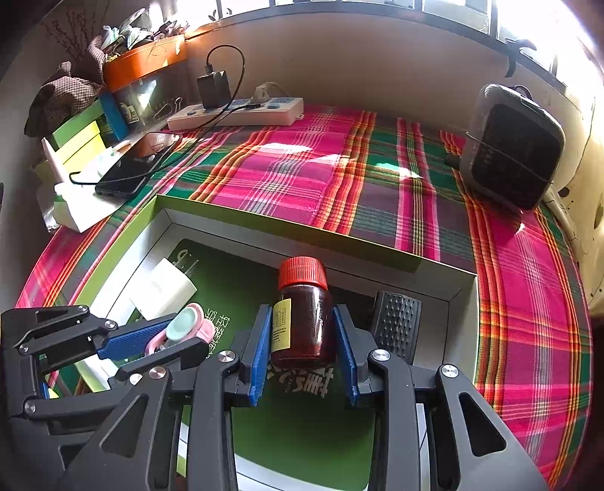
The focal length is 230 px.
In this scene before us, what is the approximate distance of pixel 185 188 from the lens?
22.2 cm

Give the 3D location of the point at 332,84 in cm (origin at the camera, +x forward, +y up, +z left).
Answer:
(35.1, 31.9, -5.8)

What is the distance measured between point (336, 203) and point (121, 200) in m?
0.257

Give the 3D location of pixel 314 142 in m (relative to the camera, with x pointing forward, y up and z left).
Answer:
(0.267, 0.138, -0.017)

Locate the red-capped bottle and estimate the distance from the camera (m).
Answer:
(303, 310), 0.104 m

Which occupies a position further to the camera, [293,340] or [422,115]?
[422,115]

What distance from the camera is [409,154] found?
251 millimetres

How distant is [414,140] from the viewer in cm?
27.7

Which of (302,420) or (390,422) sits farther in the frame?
(302,420)

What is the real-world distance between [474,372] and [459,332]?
0.033 m

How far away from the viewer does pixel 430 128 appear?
0.309m

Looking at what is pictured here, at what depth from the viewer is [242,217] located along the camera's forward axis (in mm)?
147

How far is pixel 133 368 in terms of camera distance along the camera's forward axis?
0.075m

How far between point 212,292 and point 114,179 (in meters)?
0.234

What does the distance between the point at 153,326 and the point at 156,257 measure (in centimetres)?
8.0

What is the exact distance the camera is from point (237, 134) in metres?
0.294

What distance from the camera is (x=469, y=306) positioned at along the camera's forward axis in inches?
4.06

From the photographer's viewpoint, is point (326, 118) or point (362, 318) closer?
point (362, 318)
